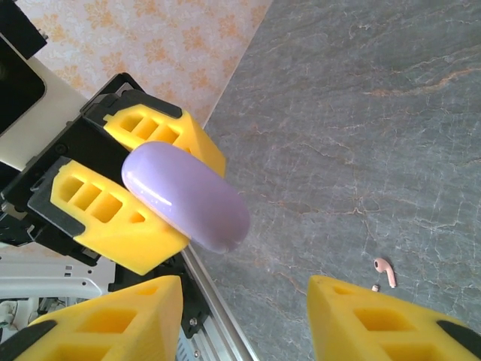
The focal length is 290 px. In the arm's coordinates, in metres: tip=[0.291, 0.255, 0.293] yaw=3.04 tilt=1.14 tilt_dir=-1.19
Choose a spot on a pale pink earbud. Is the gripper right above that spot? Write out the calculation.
Pale pink earbud: pixel (381, 265)
Spot straight below the gripper: (460, 315)
Gap right in the picture: about -0.057 m
Gap up in the picture: about 0.052 m
Picture right, in the arm's axes = (cos(yaw), sin(yaw)) = (cos(3.04), sin(3.04)) = (-0.995, 0.101)
Picture up, in the arm's axes = (-sin(yaw), cos(yaw)) = (-0.101, -0.995)
Move = gap right * picture right + gap up * picture up = -0.057 * (-0.995, 0.101) + 0.052 * (-0.101, -0.995) = (0.051, -0.057) m
New position = tip + move = (0.291, 0.255) + (0.051, -0.057) = (0.342, 0.198) m
Length of the move = sqrt(0.051^2 + (-0.057)^2) = 0.076 m
Lined up (within 0.02 m)? 0.076 >= 0.02, so no
